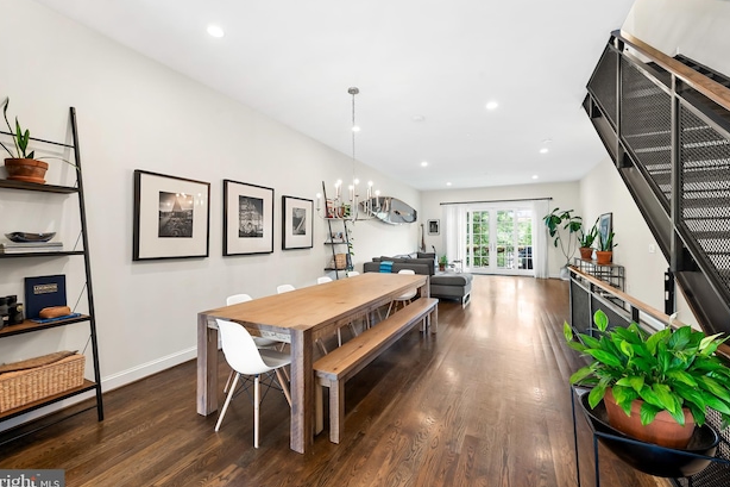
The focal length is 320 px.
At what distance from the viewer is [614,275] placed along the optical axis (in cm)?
579

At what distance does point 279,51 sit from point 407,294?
296cm

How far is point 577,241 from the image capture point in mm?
8961

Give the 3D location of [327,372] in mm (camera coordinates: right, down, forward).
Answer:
(-230, 787, 1956)

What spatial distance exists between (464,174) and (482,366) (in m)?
5.90

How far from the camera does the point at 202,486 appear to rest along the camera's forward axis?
160 centimetres

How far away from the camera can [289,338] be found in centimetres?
196

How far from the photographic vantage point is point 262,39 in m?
2.60

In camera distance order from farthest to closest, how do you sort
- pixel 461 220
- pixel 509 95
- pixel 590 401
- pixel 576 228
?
1. pixel 461 220
2. pixel 576 228
3. pixel 509 95
4. pixel 590 401

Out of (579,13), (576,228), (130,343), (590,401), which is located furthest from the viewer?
(576,228)

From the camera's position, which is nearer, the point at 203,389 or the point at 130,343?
the point at 203,389

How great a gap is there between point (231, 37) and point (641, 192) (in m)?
3.27

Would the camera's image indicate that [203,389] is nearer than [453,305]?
Yes

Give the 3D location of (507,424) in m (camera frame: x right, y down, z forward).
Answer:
(0.96, 1.22, 2.16)

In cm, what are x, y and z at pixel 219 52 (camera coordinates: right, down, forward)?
(-128, -167, 279)

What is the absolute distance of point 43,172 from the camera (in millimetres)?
2057

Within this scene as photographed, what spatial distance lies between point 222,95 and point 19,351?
288 centimetres

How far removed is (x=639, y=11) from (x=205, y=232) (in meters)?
4.99

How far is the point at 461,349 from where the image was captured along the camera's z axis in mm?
3599

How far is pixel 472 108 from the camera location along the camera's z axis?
4.02 m

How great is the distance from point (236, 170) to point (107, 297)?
5.96ft

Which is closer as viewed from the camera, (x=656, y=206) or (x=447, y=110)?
(x=656, y=206)

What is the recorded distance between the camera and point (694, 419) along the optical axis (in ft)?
2.95
